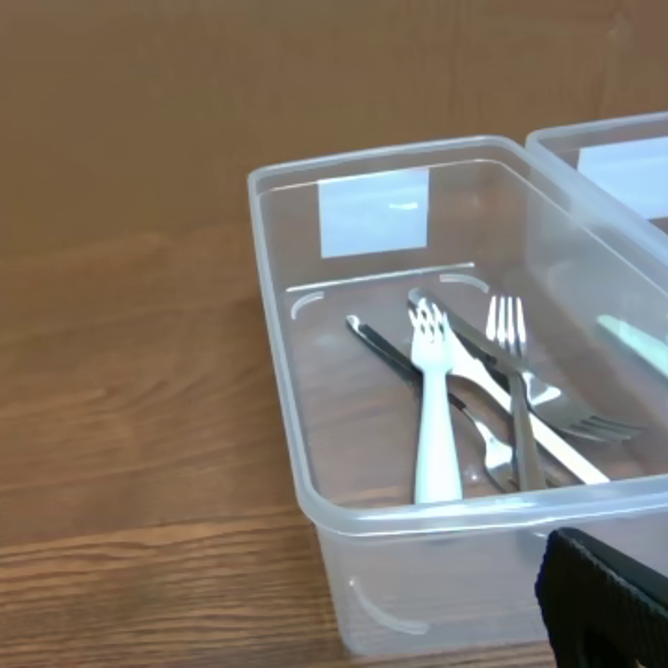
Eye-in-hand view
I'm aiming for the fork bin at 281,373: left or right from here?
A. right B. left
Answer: A
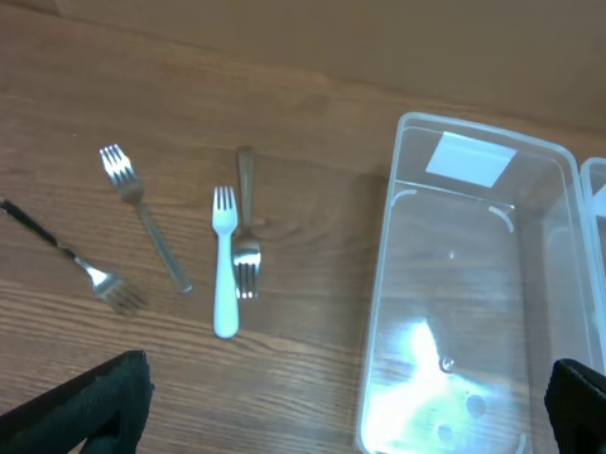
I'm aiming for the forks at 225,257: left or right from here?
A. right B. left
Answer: B
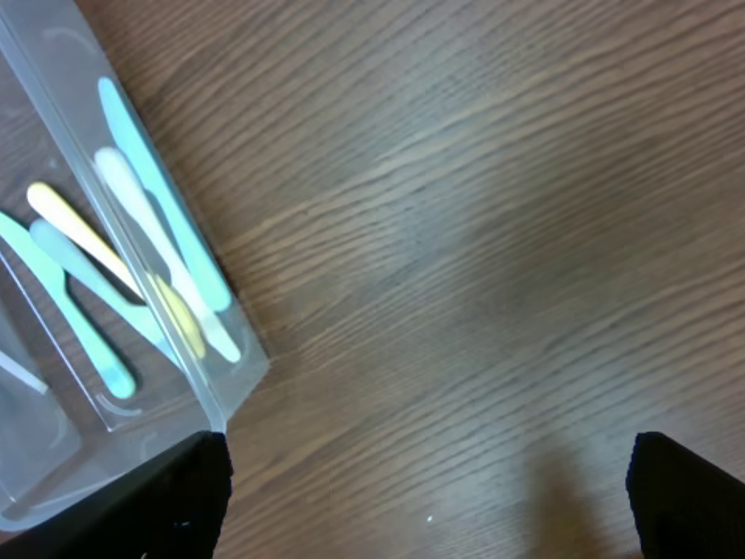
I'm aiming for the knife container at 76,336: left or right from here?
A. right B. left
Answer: B
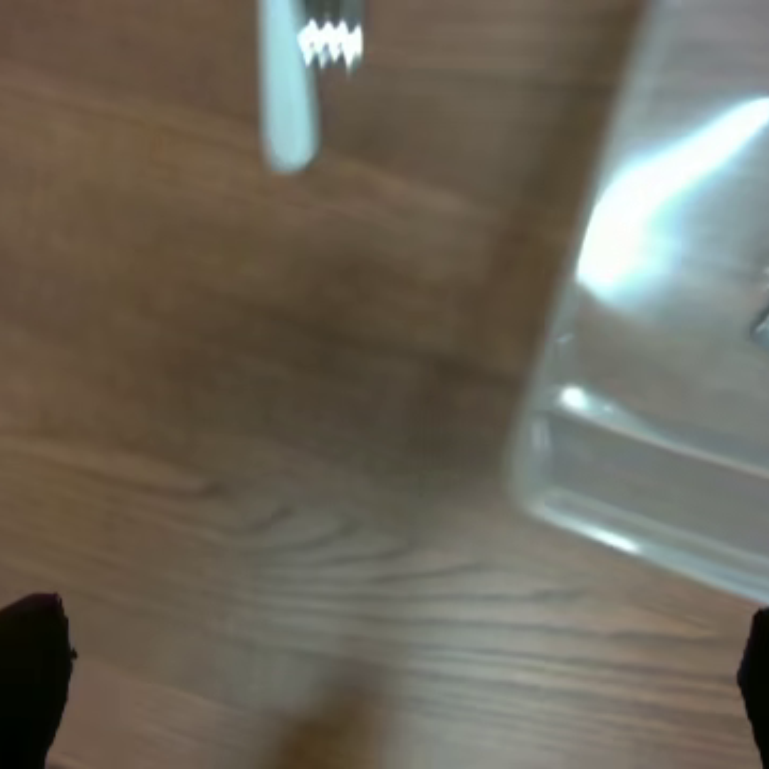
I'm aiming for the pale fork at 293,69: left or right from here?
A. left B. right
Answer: A
